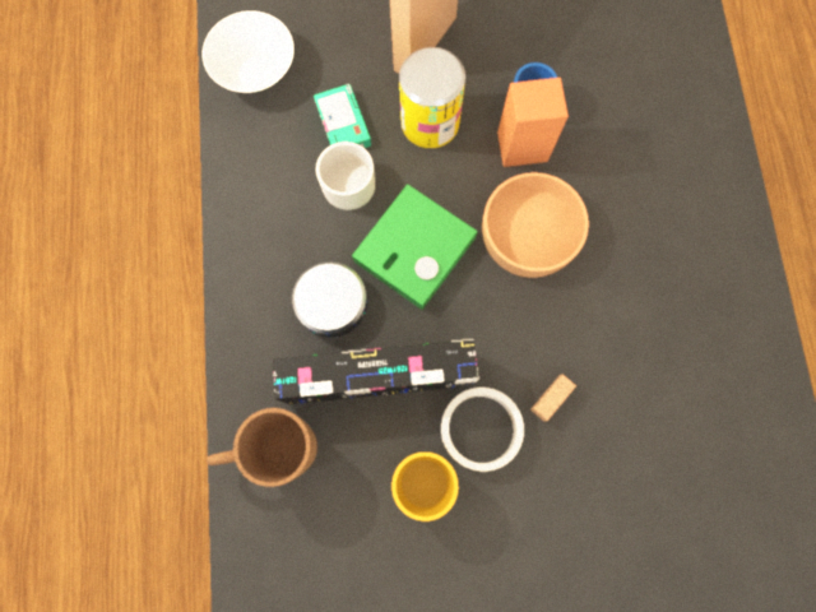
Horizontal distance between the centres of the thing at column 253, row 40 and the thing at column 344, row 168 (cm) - 19.9 cm
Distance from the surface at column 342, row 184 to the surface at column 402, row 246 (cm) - 11.9 cm
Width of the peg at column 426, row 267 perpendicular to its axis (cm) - 2.7 cm
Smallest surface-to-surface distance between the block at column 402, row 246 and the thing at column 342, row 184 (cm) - 3.3 cm
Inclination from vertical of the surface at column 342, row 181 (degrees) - 90°
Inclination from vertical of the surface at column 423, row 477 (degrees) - 90°
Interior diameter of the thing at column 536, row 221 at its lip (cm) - 11.5 cm
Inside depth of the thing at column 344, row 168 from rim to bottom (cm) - 4.4 cm
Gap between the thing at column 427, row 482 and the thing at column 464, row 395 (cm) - 1.2 cm
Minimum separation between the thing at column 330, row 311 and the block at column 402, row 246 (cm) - 1.4 cm
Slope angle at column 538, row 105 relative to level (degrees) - 0°
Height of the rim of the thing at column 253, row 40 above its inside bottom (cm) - 4.7 cm
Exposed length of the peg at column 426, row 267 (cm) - 0.6 cm
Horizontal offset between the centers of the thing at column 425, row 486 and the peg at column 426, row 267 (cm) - 24.4 cm
